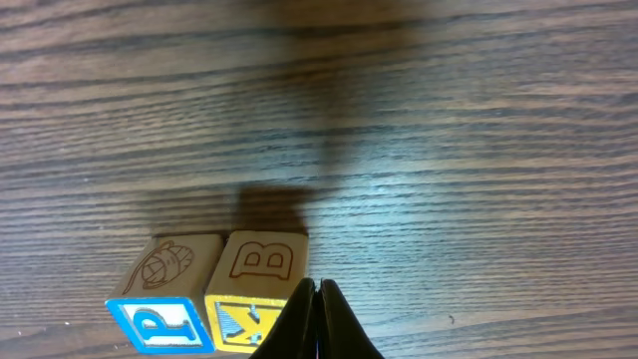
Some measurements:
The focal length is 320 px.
**Question:** If you measured straight from pixel [365, 187] to the blue-faced wooden cube at pixel [163, 264] with a ruler, what would you get? Measure in centimetres.
**Answer:** 7.4 centimeters

**Question:** Estimate how far from the lens the blue-faced wooden cube at pixel [163, 264] is. Measure in centimetres.
**Answer:** 11.2 centimeters

**Question:** Please estimate how far pixel [291, 325] lies from the pale yellow block at pixel [257, 284]. Measure in centimetres.
**Answer:** 3.6 centimeters

